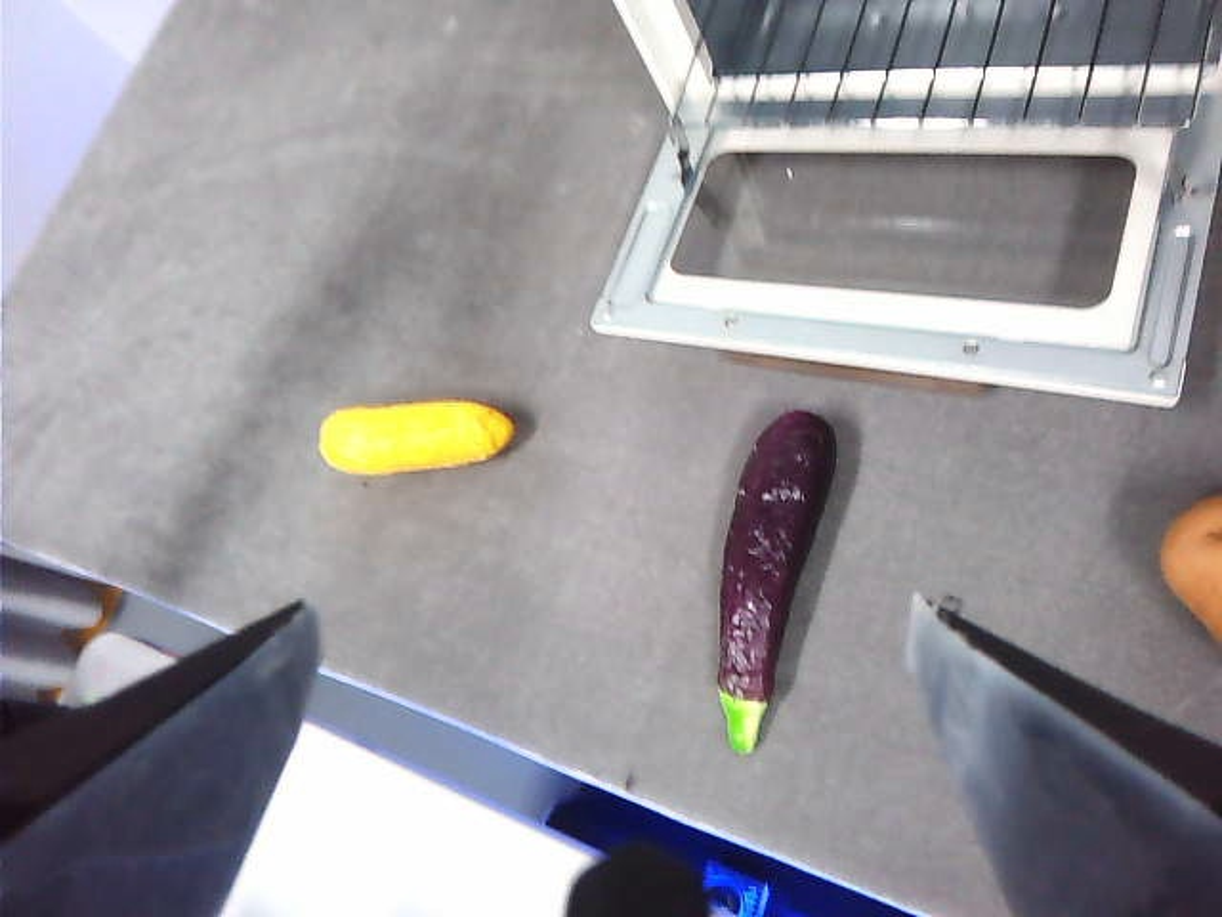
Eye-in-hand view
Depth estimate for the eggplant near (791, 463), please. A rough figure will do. 43cm
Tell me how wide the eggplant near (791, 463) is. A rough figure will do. 4cm
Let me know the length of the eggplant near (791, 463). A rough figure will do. 15cm
